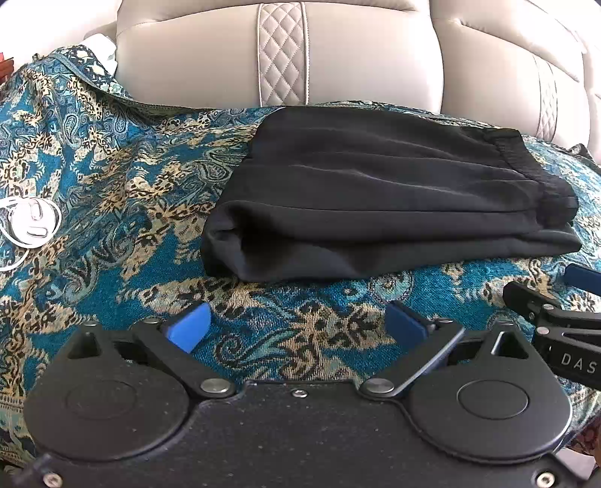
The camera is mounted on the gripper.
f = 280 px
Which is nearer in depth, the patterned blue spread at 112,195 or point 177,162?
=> The patterned blue spread at 112,195
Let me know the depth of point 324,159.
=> 23.2cm
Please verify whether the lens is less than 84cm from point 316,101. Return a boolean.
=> True
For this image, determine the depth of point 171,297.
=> 15.9cm
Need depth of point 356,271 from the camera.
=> 16.4cm
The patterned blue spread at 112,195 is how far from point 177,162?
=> 8.5cm
